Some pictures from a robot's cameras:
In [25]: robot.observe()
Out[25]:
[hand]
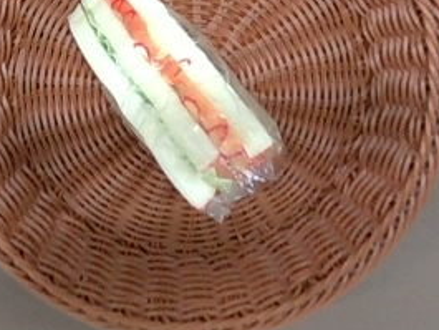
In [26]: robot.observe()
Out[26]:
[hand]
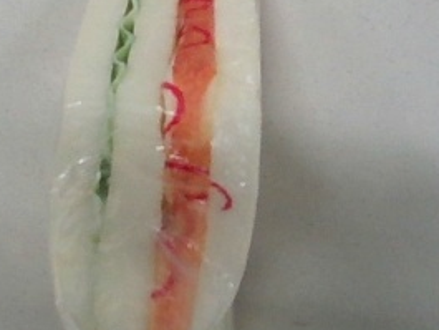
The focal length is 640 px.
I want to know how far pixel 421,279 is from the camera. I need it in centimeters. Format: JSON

{"estimate_cm": 22.5}

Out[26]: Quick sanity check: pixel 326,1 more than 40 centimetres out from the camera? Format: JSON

{"estimate": false}

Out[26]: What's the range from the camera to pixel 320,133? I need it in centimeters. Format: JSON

{"estimate_cm": 21.4}

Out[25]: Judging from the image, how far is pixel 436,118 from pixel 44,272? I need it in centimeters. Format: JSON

{"estimate_cm": 24.0}

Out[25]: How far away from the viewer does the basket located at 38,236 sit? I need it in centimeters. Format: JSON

{"estimate_cm": 38.5}

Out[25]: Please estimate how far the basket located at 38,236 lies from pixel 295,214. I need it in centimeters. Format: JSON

{"estimate_cm": 16.1}

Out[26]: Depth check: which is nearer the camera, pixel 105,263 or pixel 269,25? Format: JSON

{"estimate": "pixel 105,263"}

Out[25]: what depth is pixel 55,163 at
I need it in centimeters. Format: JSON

{"estimate_cm": 39.8}

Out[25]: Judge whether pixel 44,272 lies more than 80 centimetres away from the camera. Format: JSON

{"estimate": false}

